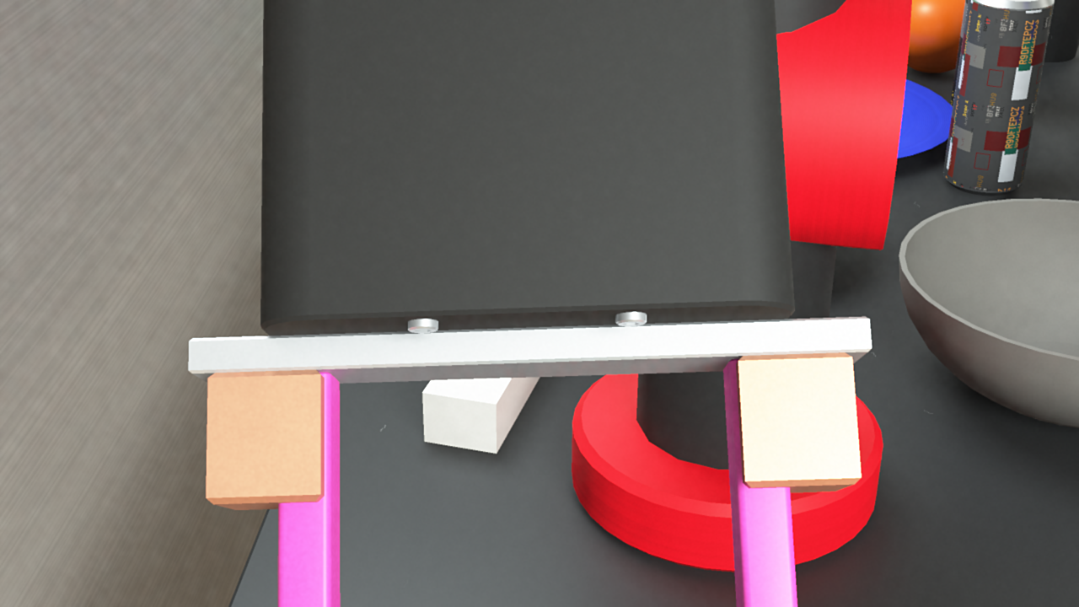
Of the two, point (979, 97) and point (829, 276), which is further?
point (979, 97)

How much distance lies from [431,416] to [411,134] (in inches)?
18.43

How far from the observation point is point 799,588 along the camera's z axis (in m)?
0.605

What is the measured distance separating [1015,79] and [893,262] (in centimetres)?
15.8

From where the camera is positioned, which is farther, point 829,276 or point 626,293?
point 829,276

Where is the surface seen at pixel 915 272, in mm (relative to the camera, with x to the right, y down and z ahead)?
(202, -17, 771)

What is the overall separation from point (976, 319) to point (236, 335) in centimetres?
55.1

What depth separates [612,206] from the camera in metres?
0.232

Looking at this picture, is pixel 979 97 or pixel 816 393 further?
pixel 979 97

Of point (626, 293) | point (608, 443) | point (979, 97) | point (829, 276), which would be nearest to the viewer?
point (626, 293)

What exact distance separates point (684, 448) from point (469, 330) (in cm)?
39.3

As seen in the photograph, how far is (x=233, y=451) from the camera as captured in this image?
0.238 m

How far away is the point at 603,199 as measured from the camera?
233 millimetres

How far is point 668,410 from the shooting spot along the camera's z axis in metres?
0.623

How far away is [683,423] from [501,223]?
398mm

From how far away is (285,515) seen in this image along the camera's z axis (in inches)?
9.44

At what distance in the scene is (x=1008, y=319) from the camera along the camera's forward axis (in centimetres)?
79.7

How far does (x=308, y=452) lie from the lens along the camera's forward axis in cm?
23.8

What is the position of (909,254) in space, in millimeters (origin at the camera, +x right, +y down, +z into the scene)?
(196, -26, 761)

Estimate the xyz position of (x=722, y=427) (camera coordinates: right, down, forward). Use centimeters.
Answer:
(7.8, 5.3, 61.1)

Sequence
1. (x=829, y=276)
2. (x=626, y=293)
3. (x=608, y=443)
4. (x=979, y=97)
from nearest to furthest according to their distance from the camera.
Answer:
(x=626, y=293) → (x=829, y=276) → (x=608, y=443) → (x=979, y=97)

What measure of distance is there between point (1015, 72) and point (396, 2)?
77.0 centimetres

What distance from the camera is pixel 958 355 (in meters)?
0.692
